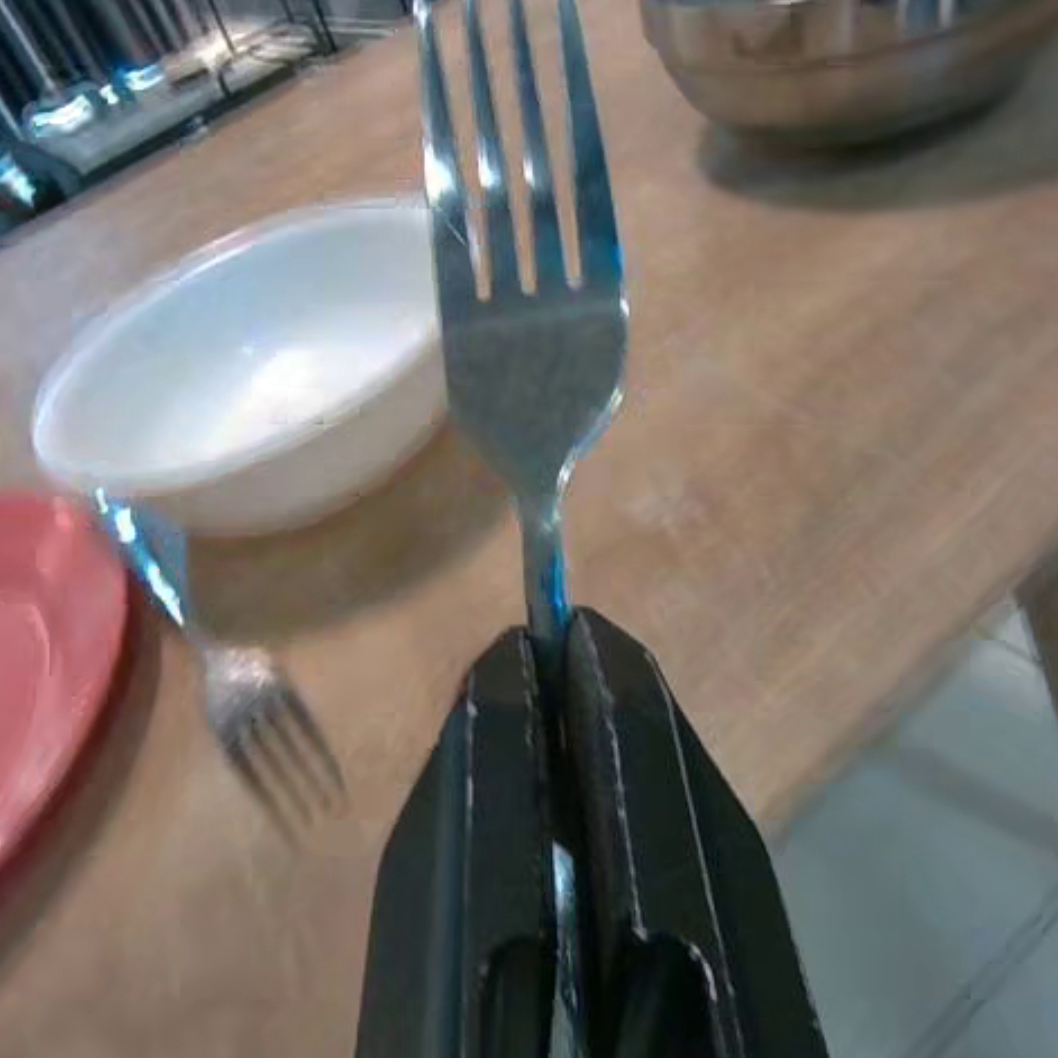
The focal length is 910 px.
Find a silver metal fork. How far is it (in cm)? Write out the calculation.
Position in the image: (535, 353)
Edge pixels: (443, 335), (624, 316)
Apparent size = sqrt((624 - 443)**2 + (335 - 316)**2) = 182 px
Physical size ~ 2.3 cm
Distance from the camera = focal length * physical size / apparent size = 910 * 2.3 / 182 = 11.5 cm
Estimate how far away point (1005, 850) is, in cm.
80.1
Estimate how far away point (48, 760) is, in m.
0.212
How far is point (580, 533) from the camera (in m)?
0.226
